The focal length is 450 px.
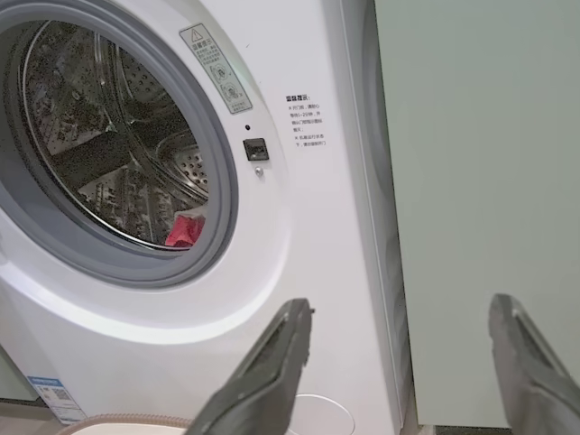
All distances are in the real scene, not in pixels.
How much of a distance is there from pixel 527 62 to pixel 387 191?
18.2 cm

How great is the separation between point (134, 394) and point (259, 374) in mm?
724

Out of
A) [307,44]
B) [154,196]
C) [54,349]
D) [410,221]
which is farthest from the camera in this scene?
[154,196]

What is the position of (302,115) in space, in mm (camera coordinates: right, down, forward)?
(13, -92, 412)

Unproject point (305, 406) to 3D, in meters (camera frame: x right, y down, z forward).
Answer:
(0.021, 0.266, 0.617)

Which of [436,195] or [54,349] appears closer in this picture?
[436,195]

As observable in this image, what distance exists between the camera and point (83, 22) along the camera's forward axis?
464mm

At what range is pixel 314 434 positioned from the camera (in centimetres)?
64.6

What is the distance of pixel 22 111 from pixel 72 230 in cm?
15.8

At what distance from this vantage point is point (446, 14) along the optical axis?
1.113 ft

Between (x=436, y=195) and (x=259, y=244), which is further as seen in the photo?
(x=259, y=244)

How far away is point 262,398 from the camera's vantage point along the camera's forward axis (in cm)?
7.7

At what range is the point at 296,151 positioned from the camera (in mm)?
432

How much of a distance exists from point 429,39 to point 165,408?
2.136 ft

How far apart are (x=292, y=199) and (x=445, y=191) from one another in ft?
0.504

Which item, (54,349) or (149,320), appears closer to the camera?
(149,320)

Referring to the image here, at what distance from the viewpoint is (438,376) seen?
20.55 inches

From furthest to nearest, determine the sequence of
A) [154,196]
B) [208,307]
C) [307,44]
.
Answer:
1. [154,196]
2. [208,307]
3. [307,44]

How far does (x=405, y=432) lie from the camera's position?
0.661m

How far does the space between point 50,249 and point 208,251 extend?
0.223 meters

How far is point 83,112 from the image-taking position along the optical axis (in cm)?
82.0

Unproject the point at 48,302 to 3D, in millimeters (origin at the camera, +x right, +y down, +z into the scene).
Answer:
(-323, 118, 679)

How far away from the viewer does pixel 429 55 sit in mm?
357
